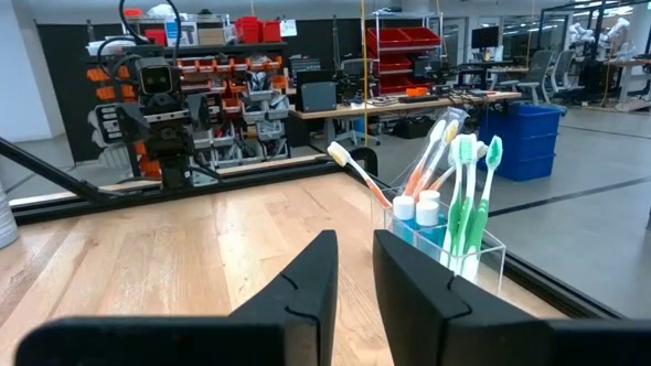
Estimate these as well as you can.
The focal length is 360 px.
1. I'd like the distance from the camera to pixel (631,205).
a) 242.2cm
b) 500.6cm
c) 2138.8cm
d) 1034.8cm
a
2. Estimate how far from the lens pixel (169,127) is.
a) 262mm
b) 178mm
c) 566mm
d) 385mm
c
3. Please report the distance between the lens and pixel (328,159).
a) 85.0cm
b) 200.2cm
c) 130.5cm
a
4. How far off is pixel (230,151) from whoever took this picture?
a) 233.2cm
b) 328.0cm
a
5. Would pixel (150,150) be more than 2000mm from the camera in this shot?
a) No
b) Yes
a
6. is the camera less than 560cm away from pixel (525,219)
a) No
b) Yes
b
